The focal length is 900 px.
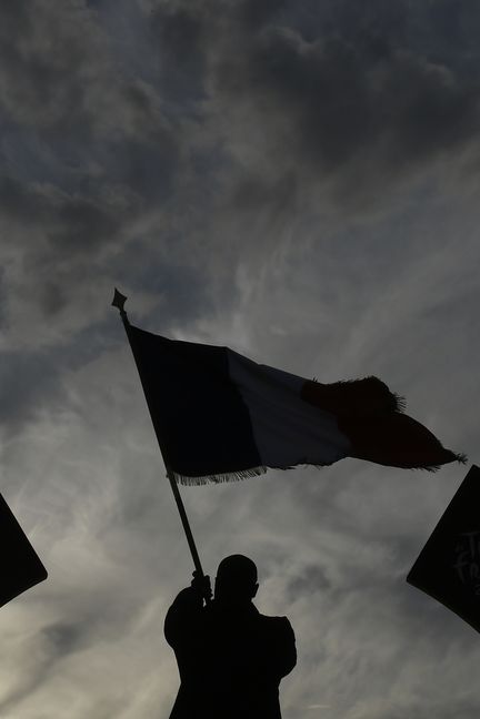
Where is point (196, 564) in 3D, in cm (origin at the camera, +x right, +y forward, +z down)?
(-44, 898, 204)

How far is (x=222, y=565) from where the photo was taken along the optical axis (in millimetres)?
8227

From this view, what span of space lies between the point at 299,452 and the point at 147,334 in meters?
2.59

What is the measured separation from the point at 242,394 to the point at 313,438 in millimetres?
1146

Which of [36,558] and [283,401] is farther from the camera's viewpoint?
[283,401]

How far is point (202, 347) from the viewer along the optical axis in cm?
1249

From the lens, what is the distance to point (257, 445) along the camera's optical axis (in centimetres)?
1184

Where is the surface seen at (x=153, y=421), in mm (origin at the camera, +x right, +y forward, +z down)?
(-1078, 11289, 772)

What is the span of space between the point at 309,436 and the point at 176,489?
2509 mm

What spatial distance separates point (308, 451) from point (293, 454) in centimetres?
20

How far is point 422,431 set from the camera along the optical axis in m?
12.0

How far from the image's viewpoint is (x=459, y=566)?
34.1ft

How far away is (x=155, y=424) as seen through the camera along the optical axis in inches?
444

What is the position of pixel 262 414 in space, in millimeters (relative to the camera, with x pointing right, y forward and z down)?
(309, 12227, 746)

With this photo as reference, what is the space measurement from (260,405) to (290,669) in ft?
15.5

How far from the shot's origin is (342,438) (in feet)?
39.6

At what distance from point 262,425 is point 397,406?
1.85 m

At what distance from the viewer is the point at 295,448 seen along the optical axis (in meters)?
12.0

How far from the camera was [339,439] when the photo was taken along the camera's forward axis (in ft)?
39.7
